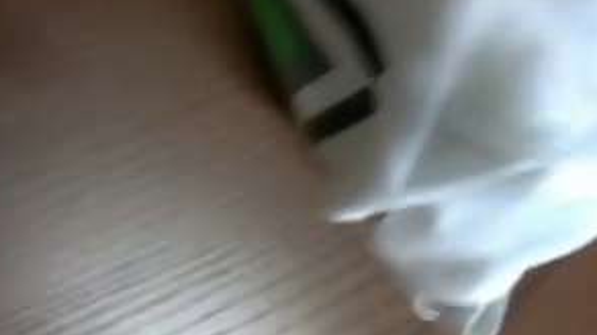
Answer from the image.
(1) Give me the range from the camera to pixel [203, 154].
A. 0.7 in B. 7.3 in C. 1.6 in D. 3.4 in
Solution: B.
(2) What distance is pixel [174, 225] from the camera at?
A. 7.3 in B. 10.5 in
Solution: A.
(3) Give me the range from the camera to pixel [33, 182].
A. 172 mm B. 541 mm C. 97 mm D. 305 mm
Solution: A.
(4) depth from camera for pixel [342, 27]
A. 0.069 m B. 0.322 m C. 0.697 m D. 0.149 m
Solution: D.
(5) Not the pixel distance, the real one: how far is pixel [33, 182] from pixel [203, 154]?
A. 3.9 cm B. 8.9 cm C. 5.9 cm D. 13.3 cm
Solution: A.
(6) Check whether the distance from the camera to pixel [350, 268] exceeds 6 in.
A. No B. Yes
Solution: B.
